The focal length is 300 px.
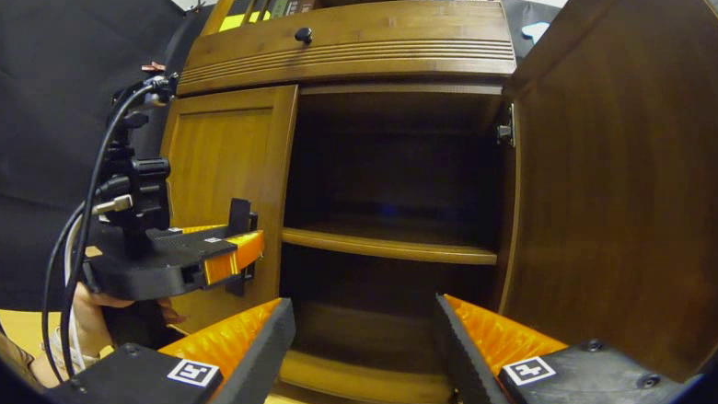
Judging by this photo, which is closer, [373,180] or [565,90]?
[565,90]

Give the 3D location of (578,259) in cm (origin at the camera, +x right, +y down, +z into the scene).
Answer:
(13.9, 4.8, 14.9)

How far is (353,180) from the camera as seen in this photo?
28.93 inches

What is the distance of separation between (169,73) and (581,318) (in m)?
1.44

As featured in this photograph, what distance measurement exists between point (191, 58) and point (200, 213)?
343 millimetres

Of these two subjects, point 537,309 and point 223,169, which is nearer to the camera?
point 537,309

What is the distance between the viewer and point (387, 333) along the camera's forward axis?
0.63 meters

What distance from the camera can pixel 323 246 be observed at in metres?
0.36

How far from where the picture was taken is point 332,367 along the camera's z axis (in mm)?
470

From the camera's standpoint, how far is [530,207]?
0.23 m

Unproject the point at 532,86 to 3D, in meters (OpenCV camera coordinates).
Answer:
(0.161, -0.115, 0.218)

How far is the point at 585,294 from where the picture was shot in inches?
5.22

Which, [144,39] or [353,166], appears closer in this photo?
[353,166]

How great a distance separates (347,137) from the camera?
743 millimetres

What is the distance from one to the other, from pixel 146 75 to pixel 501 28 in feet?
4.28

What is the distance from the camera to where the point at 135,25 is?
74.1 centimetres

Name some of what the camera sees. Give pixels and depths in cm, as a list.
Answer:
- bare shelf (398, 245): 34.0 cm
- shoe cabinet (360, 46): 34.8 cm

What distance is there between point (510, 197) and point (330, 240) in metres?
0.21
